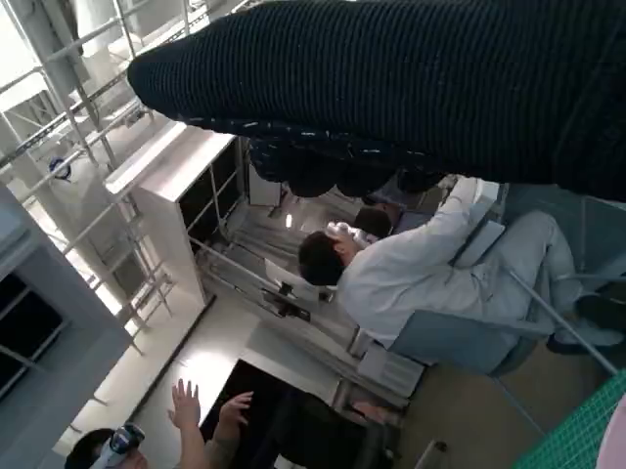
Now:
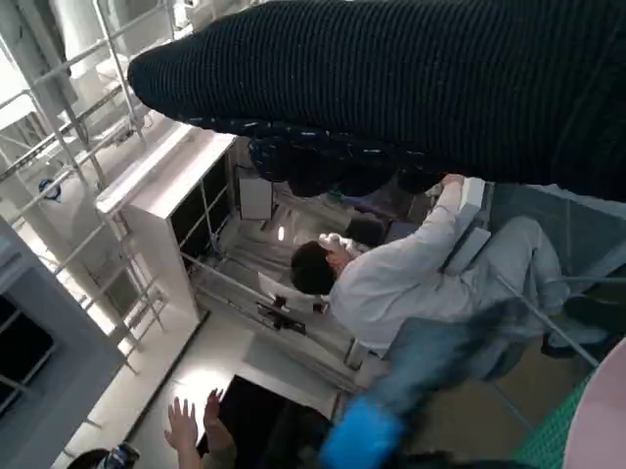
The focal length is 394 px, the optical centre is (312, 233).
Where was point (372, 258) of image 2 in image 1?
[381, 248]
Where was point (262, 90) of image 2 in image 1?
on the gripper
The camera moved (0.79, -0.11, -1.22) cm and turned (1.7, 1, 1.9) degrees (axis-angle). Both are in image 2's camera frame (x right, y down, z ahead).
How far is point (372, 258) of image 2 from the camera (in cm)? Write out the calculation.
Match in image 1: (381, 248)
Lens distortion: small
Corrected for the turn = (381, 248) rotated by (-1.7, -1, -1.9) degrees = (375, 257)
Parallax in x = 375 - 372 = 3 px, too small to triangulate
Estimated depth ≈ 98.0 cm
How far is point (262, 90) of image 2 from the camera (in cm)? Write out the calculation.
Match in image 1: it moves with the camera, so can't triangulate
Estimated depth ≈ 7.1 cm
